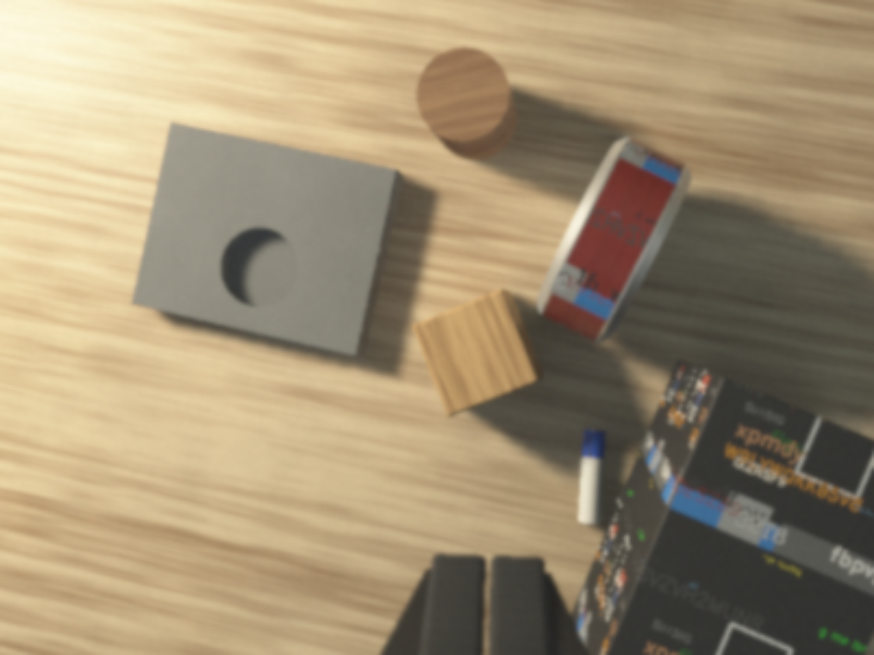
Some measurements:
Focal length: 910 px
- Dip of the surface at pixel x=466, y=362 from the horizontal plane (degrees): 0
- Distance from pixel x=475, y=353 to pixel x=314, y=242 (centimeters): 9.9
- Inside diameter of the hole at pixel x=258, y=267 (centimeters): 3.8
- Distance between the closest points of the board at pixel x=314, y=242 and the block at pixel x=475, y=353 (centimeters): 2.8
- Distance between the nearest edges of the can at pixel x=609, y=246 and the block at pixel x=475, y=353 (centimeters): 1.1
